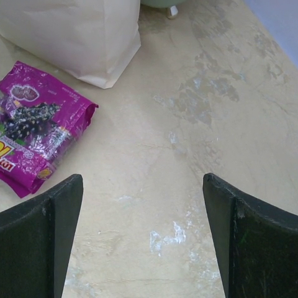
<question>side-to-side offset of the bag near (19, 133) from fingertips</question>
<answer>left: 173 mm</answer>
<question>please estimate depth for the bag near (19, 133)</question>
<answer>337 mm</answer>
